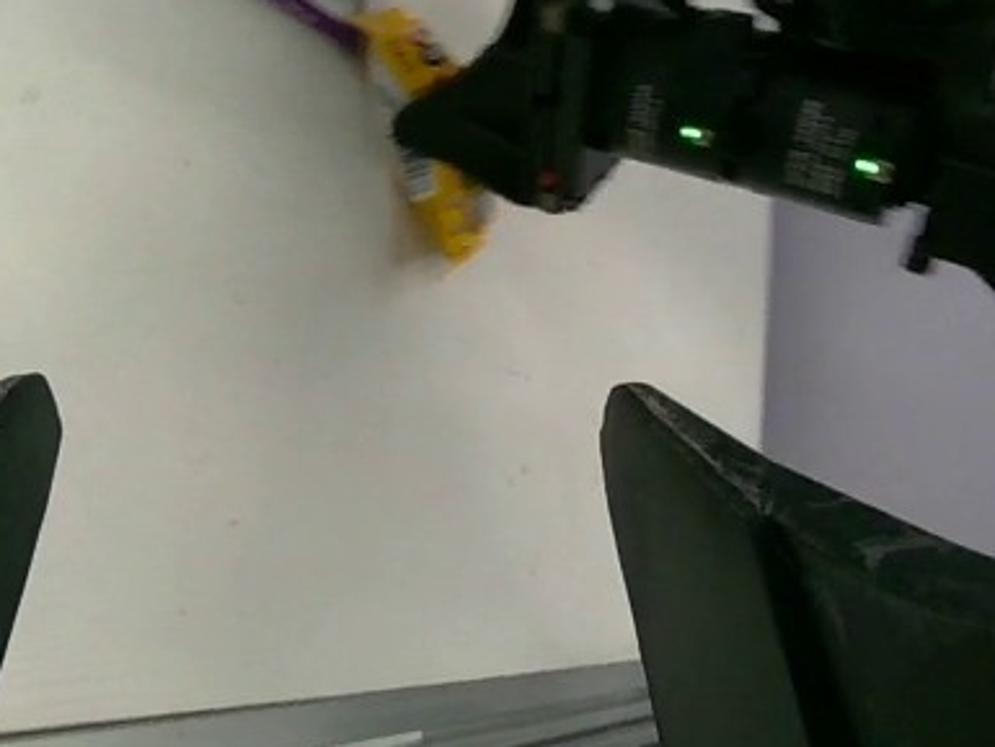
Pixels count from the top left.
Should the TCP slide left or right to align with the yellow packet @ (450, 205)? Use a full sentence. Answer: Relative to my fingers, the yellow packet @ (450, 205) is on my right.
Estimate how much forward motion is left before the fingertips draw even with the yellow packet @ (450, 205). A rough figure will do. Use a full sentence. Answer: The yellow packet @ (450, 205) lies ahead of the gripper tips, along the gripper axis, by 24 cm.
